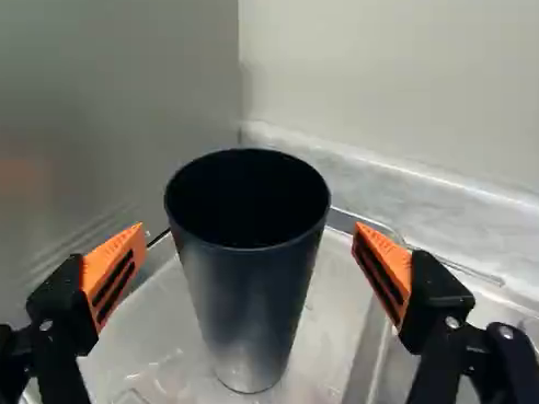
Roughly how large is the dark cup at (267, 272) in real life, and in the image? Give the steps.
Physical span ≈ 13.7 cm
Endpoints: (232, 150), (290, 348)
Span in the image = sqrt((290 - 232)^2 + (348 - 150)^2) = 206 px
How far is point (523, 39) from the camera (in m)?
0.229
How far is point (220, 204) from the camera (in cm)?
18.6
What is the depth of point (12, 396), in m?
0.098
